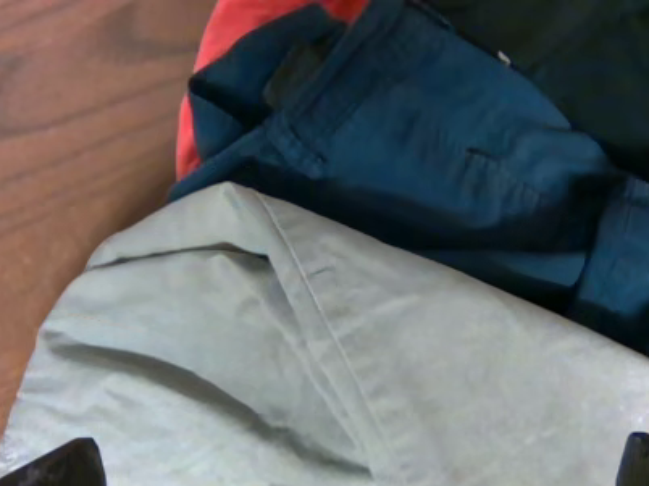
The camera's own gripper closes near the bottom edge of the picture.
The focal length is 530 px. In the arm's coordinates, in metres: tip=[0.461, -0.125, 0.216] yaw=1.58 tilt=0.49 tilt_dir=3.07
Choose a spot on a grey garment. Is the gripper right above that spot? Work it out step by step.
Grey garment: at (359, 422)
Going straight down, the gripper lands at: (344, 390)
Offset right in the picture ≈ 0.006 m
Offset up in the picture ≈ -0.014 m
Picture right, in the arm's axes = (cos(yaw), sin(yaw)) = (cos(1.58), sin(1.58)) = (-0.009, 1.000)
Picture up, in the arm's axes = (-sin(yaw), cos(yaw)) = (-1.000, -0.009)
Move = offset right × picture right + offset up × picture up = 0.006 × (-0.009, 1.000) + (-0.014) × (-1.000, -0.009) = (0.014, 0.006) m
New position = tip + move = (0.461, -0.125) + (0.014, 0.006) = (0.475, -0.119) m
Distance to move = √(0.014² + 0.006²) = 0.015 m
Lined up (within 0.02 m)? 0.015 < 0.02, so yes
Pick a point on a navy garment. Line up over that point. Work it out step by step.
Navy garment: at (417, 144)
Going straight down, the gripper lands at: (344, 390)
Offset right in the picture ≈ 0.037 m
Offset up in the picture ≈ 0.122 m
Picture right, in the arm's axes = (cos(yaw), sin(yaw)) = (cos(1.58), sin(1.58)) = (-0.009, 1.000)
Picture up, in the arm's axes = (-sin(yaw), cos(yaw)) = (-1.000, -0.009)
Move = offset right × picture right + offset up × picture up = 0.037 × (-0.009, 1.000) + 0.122 × (-1.000, -0.009) = (-0.122, 0.036) m
New position = tip + move = (0.461, -0.125) + (-0.122, 0.036) = (0.339, -0.089) m
Distance to move = √((-0.122)² + 0.036²) = 0.127 m
Lined up before moving (within 0.02 m)? 0.127 ≥ 0.02, so no
